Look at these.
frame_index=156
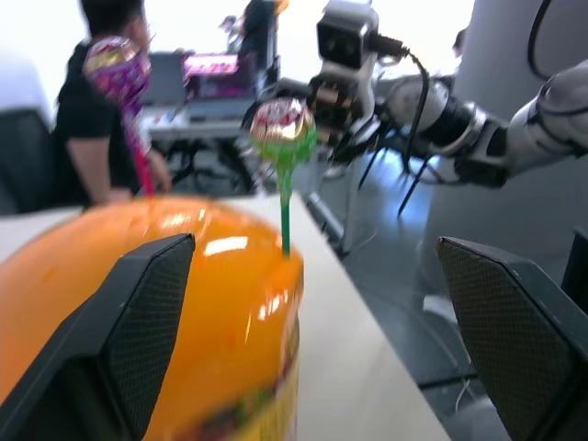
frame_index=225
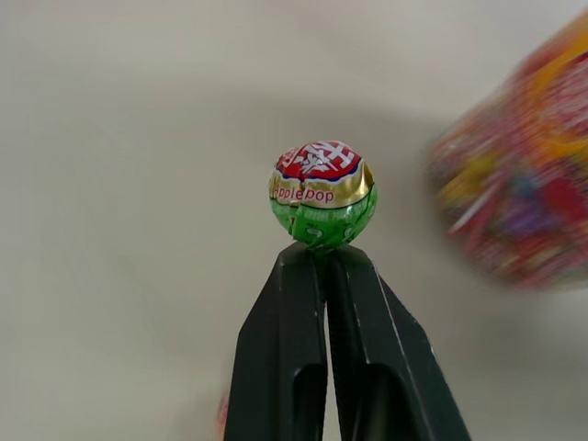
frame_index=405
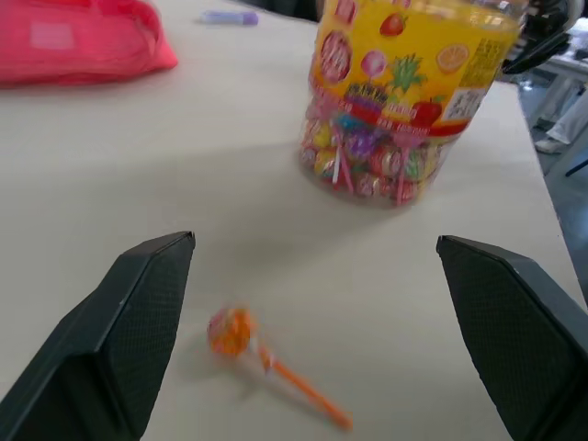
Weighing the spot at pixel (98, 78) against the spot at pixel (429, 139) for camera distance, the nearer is the spot at pixel (429, 139).
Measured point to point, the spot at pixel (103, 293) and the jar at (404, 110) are 7.8 inches apart.
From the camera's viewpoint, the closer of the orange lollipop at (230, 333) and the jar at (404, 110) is the orange lollipop.
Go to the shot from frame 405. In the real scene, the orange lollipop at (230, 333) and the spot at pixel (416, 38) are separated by 7.0 inches, point to point.
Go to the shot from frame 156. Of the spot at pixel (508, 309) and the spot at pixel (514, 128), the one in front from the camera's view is the spot at pixel (508, 309).
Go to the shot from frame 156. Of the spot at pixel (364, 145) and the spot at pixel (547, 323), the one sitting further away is the spot at pixel (364, 145).
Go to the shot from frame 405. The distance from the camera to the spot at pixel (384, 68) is 8.1 inches.
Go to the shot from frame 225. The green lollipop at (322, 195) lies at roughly 3.2 inches from the camera.
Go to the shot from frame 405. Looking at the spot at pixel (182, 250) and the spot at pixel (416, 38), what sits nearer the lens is the spot at pixel (182, 250).
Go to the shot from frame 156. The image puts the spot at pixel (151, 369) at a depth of 2.8 inches.
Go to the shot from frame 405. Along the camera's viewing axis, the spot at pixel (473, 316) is 3.2 inches out.
